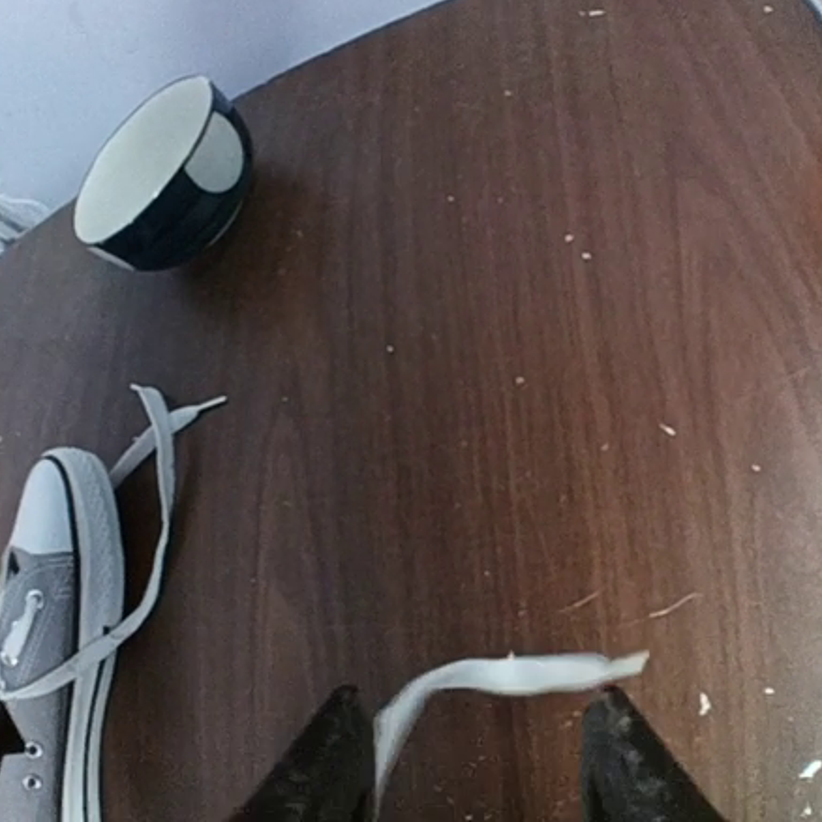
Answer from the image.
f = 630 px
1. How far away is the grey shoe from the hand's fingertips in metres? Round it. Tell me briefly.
Close to 0.25 metres.
